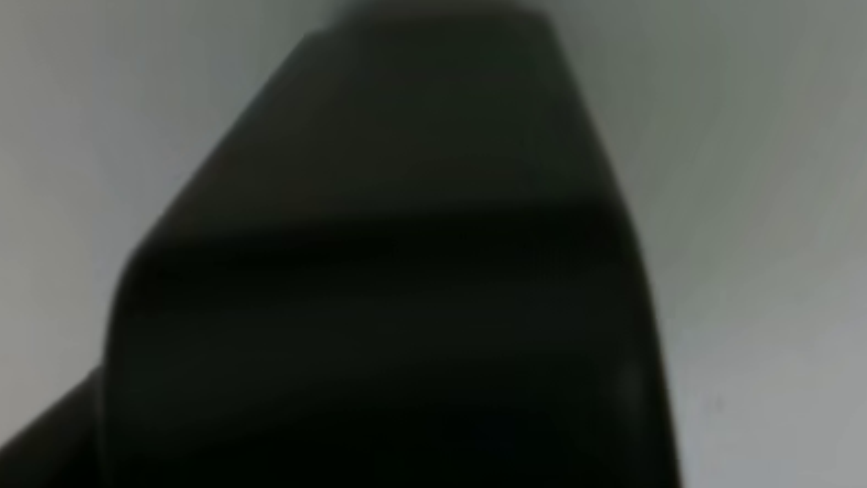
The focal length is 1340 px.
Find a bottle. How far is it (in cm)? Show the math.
Location: (394, 295)
Edges: (108, 345), (643, 274)
Apparent size = √((643 − 108)² + (345 − 274)²) = 540 px
Real size ≈ 3.4 cm
Distance from the camera = focal length × real size ÷ apparent size = 1340 × 3.4 ÷ 540 = 8.4 cm
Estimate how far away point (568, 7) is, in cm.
16.8
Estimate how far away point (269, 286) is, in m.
0.08
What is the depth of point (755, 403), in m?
0.18
